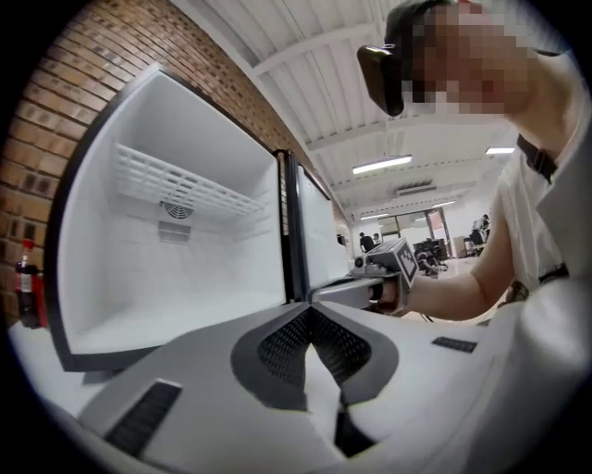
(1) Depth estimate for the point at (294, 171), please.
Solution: 0.388 meters.
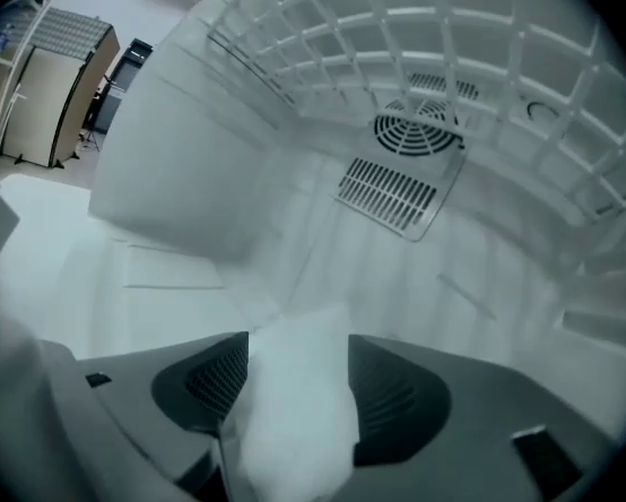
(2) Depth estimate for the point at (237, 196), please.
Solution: 0.204 meters.
